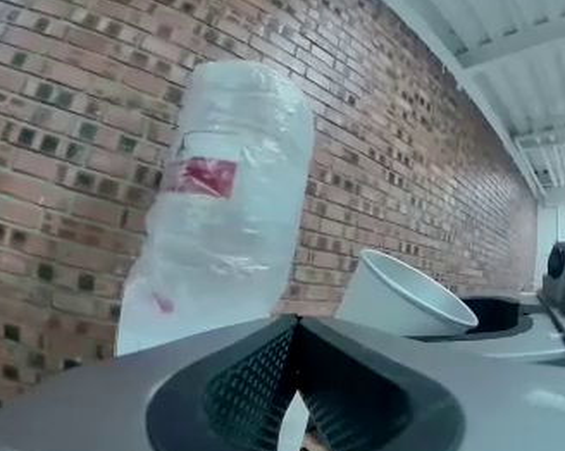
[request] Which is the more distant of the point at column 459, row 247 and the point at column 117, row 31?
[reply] the point at column 459, row 247
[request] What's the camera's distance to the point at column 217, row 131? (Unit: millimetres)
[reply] 350 mm
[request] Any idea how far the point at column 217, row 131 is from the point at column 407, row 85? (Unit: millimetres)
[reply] 1254 mm
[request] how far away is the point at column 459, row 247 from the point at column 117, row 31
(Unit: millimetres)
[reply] 1971 mm
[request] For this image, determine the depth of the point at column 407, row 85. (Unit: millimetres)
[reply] 1158 mm
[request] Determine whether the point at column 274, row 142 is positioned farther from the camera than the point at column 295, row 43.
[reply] nope
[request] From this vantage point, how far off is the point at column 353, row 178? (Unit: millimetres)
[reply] 965 mm
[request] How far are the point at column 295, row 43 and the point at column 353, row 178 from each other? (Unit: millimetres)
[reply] 554 mm
